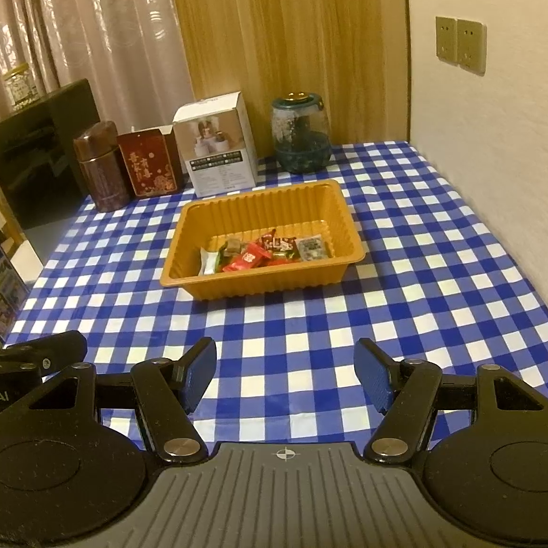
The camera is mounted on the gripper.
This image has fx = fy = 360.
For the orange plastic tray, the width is 272 millimetres.
